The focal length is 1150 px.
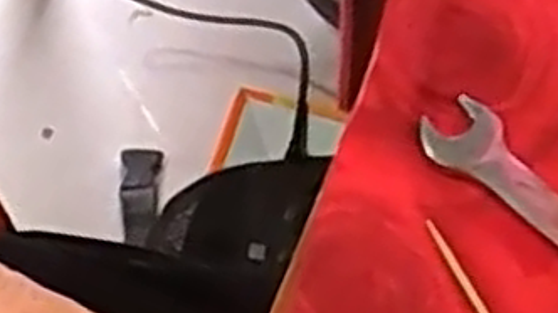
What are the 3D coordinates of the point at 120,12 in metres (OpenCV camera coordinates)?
(-0.129, -0.116, 0.935)

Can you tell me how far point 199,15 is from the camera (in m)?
0.869

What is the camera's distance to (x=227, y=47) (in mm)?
900

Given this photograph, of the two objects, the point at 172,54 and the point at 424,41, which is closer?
the point at 424,41

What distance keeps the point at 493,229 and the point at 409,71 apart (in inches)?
2.01

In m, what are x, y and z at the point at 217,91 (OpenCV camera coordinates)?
(-0.049, -0.051, 0.914)

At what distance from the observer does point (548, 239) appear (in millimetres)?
306

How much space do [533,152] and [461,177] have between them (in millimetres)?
23

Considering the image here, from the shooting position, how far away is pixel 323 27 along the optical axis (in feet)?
2.990

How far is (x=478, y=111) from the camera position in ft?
1.053

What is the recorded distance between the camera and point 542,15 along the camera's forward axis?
0.337 metres

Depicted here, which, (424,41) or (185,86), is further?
(185,86)

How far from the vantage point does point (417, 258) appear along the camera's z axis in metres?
0.297

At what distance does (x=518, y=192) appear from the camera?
0.311 meters

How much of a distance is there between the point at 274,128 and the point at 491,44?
1.358 feet

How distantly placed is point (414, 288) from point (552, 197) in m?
0.049

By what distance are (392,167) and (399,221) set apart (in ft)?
0.055

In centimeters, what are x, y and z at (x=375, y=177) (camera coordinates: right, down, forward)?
(2.6, 0.6, 30.9)

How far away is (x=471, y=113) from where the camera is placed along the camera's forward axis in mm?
321

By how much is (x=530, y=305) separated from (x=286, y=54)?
23.93 inches
